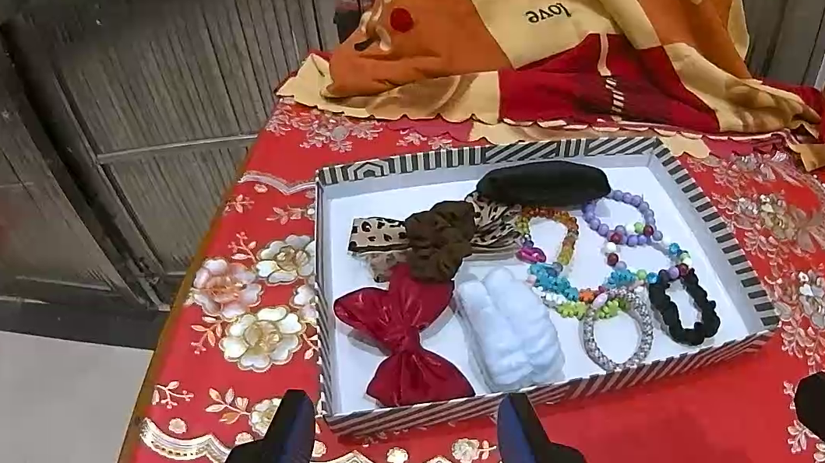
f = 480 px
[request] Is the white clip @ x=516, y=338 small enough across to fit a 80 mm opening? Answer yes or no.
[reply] Yes
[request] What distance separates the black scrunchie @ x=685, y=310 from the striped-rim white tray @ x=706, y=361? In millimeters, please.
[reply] Approx. 52 mm
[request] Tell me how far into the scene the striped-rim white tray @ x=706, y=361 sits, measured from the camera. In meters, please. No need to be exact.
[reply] Approx. 0.29 m
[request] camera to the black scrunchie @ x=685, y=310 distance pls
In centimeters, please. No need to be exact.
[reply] Approx. 33 cm
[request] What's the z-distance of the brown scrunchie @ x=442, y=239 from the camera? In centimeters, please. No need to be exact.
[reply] Approx. 33 cm
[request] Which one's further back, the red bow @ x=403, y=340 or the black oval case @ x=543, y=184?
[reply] The black oval case
